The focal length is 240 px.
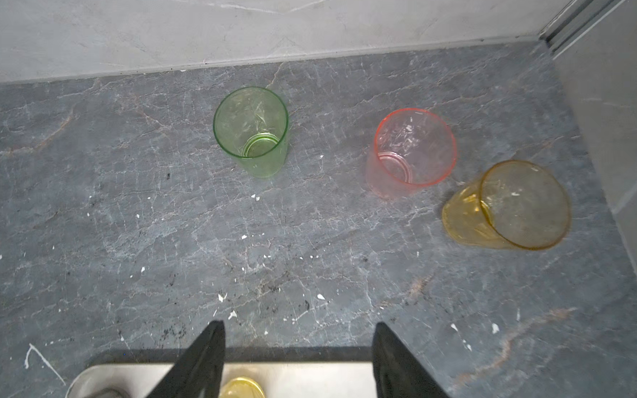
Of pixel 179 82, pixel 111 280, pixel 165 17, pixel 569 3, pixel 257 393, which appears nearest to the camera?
pixel 257 393

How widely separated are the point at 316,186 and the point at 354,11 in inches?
9.69

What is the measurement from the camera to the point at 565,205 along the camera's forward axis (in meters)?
0.253

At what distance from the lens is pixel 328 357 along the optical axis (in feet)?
0.952

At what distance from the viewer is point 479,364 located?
0.982ft

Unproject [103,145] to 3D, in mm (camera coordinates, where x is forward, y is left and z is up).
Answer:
(337, 326, 76)

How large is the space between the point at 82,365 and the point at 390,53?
0.587 meters

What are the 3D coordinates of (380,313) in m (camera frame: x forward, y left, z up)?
(0.305, -0.073, -0.131)

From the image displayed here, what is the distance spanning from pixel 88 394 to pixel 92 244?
0.166 m

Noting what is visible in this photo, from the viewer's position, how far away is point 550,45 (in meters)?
0.435

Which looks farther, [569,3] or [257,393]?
[569,3]

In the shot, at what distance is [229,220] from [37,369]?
0.926ft

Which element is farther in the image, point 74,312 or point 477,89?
point 477,89

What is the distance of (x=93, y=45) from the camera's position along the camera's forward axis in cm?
34.0

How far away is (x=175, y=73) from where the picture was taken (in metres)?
0.372

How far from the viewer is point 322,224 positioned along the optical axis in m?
0.327

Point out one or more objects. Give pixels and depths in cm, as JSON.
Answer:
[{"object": "table", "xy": [117, 221], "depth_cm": 31.3}, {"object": "back wall", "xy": [228, 22], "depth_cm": 34.0}]

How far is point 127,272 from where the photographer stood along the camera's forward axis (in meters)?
0.298
